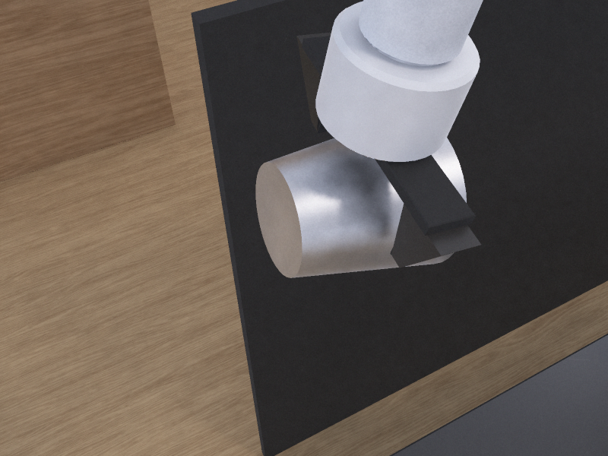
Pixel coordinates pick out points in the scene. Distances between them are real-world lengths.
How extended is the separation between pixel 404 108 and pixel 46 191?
1.84 metres

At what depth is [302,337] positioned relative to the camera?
1.01m

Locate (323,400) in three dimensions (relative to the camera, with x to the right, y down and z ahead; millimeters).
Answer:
(40, 358, 1257)

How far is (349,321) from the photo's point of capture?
1.05 metres

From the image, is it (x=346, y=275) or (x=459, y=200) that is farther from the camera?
(x=346, y=275)

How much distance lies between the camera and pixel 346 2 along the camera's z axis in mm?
568

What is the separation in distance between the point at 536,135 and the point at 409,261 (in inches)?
28.70

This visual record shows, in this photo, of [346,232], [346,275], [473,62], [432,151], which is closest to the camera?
[473,62]

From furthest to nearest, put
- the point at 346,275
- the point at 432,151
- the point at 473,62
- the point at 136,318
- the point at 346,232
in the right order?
the point at 136,318, the point at 346,275, the point at 346,232, the point at 432,151, the point at 473,62

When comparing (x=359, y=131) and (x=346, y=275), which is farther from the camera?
(x=346, y=275)

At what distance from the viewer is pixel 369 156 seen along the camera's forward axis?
0.25 m

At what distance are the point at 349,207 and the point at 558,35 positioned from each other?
612mm

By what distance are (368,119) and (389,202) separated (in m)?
0.06

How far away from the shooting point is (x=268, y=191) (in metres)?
0.31

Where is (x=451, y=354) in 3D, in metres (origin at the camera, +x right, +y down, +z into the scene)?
(0.355, 0.304, 1.452)

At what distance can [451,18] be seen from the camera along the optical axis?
8.45 inches

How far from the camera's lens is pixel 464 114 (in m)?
0.79

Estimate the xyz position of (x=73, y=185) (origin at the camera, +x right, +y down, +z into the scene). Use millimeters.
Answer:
(-721, -134, 1888)

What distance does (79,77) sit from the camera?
1775mm

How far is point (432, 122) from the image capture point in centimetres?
24.2

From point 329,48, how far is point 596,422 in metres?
0.55

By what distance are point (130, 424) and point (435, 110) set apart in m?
1.34

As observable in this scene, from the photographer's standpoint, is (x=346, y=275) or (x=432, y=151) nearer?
(x=432, y=151)
